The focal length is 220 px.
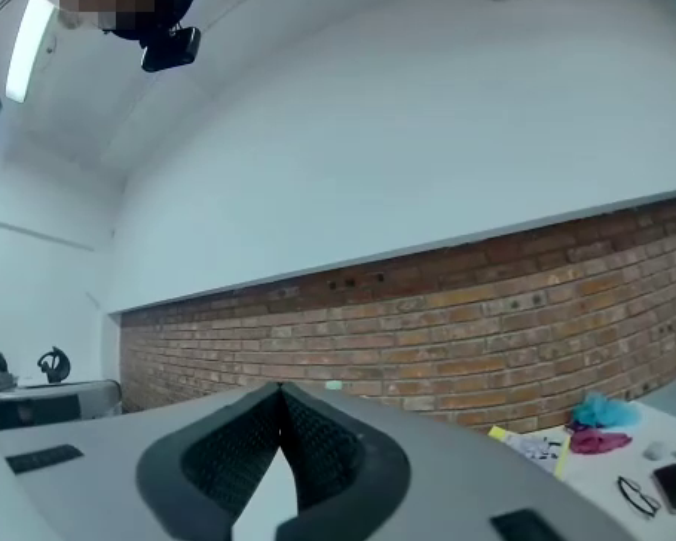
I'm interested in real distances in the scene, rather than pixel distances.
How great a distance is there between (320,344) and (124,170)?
289.2cm

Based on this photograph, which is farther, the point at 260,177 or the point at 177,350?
the point at 177,350

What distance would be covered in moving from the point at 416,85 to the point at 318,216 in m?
0.703

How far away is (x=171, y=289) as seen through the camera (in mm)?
1076

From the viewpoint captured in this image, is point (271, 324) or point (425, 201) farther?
point (271, 324)

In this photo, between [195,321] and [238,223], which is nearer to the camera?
[238,223]

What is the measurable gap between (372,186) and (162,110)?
6.640ft

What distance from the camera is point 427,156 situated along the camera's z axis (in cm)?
73.5

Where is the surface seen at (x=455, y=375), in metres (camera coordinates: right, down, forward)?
(0.404, 0.339, 0.700)

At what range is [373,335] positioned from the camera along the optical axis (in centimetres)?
81.9

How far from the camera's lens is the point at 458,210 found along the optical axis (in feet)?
2.208

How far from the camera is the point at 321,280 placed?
3.059ft

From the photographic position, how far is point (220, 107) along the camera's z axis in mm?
1294

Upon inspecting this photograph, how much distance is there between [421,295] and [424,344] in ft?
0.550

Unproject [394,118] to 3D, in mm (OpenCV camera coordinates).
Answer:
(244, -589, 803)

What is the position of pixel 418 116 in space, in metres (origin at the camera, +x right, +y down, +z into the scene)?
(0.328, -0.575, 0.773)

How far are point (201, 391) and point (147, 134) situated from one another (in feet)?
7.727

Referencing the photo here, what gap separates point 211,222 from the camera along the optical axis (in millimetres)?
1050

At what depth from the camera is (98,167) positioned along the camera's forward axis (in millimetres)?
1499

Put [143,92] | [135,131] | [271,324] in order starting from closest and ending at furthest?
[271,324] → [143,92] → [135,131]

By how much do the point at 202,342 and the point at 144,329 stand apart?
0.816 metres

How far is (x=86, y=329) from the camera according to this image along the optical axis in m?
1.254

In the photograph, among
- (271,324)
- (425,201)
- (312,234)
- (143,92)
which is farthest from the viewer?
(143,92)
